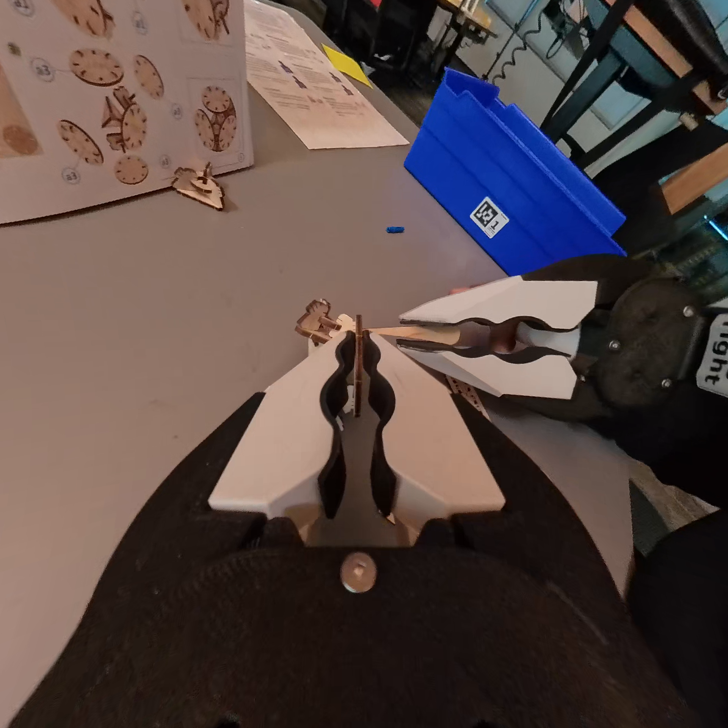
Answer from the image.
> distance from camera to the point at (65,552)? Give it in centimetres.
10.7
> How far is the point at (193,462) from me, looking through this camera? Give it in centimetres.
7.3
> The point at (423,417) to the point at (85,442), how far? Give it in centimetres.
13.5
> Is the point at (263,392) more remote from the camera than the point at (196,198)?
No.
